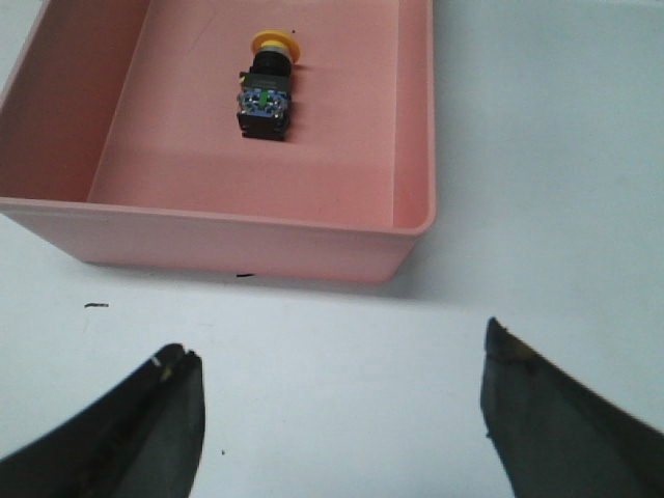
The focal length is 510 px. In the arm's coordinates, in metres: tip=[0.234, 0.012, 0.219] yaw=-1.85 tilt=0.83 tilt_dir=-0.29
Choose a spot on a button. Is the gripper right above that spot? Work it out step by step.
Button: pixel (268, 85)
Where the gripper would land: (336, 455)
Error right in the image ≈ -0.045 m
Error up in the image ≈ 0.249 m
Image right, in the arm's axes = (cos(yaw), sin(yaw)) = (cos(-1.85), sin(-1.85)) = (-0.276, -0.961)
Image up, in the arm's axes = (-sin(yaw), cos(yaw)) = (0.961, -0.276)
Move = error right × image right + error up × image up = -0.045 × (-0.276, -0.961) + 0.249 × (0.961, -0.276) = (0.252, -0.025) m
Target = tip + move = (0.234, 0.012) + (0.252, -0.025) = (0.486, -0.013) m
Distance to move = √(0.252² + (-0.025)²) = 0.253 m
Lined up (within 0.02 m)? 0.253 ≥ 0.02, so no
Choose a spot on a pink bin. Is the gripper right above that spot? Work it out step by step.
Pink bin: pixel (404, 135)
Where the gripper would land: (336, 455)
Error right in the image ≈ 0.052 m
Error up in the image ≈ 0.204 m
Image right, in the arm's axes = (cos(yaw), sin(yaw)) = (cos(-1.85), sin(-1.85)) = (-0.276, -0.961)
Image up, in the arm's axes = (-sin(yaw), cos(yaw)) = (0.961, -0.276)
Move = error right × image right + error up × image up = 0.052 × (-0.276, -0.961) + 0.204 × (0.961, -0.276) = (0.182, -0.106) m
Target = tip + move = (0.234, 0.012) + (0.182, -0.106) = (0.416, -0.094) m
Distance to move = √(0.182² + (-0.106)²) = 0.211 m
Lined up (within 0.02 m)? 0.211 ≥ 0.02, so no
